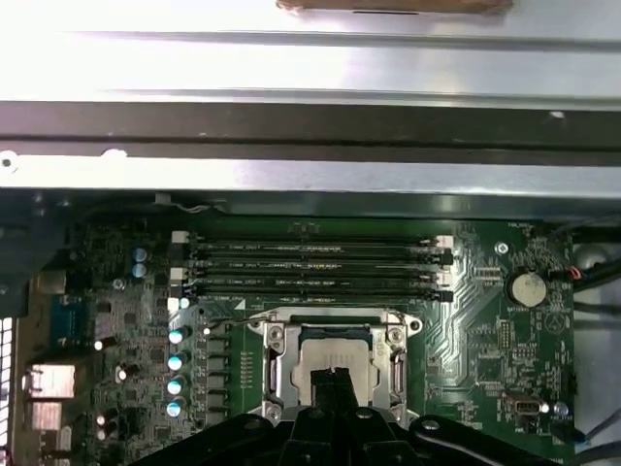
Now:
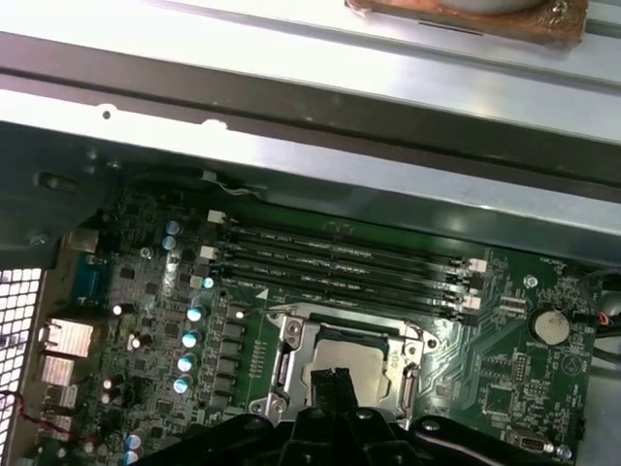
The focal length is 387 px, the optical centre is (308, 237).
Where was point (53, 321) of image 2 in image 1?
[34, 368]
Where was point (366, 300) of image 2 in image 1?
[343, 294]
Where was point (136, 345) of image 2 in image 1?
[123, 376]
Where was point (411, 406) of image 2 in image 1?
[404, 390]
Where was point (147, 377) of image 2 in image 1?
[141, 405]
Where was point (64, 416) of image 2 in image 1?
[63, 459]
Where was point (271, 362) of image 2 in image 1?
[259, 371]
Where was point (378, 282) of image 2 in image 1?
[352, 274]
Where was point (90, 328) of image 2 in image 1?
[72, 368]
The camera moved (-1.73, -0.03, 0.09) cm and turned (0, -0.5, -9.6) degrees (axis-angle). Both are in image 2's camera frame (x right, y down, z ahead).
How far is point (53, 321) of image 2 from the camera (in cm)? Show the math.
In image 1: (34, 368)
Lens distortion: small
Without the rotation = (34, 368) rotated by (0, 0.5, 9.6) degrees = (21, 320)
Parallax in x = 21 − 53 = -32 px
Pixels from centre = 21 − 308 = -287 px
Depth = (focal length × move right − pixels from centre × move ahead) ÷ parallax = (387 × (-1.73) − (-287) × 0.09) ÷ (-32) = (-669.51 − (-25.83)) ÷ (-32) = -643.68 ÷ (-32) = 20.1 cm
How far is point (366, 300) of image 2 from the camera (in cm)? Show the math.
In image 1: (343, 294)
Lens distortion: small
Without the rotation = (343, 294) rotated by (0, 0.5, 9.6) degrees = (336, 299)
Parallax in x = 336 − 366 = -30 px
Pixels from centre = 336 − 308 = 28 px
Depth = (focal length × move right − pixels from centre × move ahead) ÷ parallax = (387 × (-1.73) − 28 × 0.09) ÷ (-30) = (-669.51 − 2.52) ÷ (-30) = -672.03 ÷ (-30) = 22.4 cm
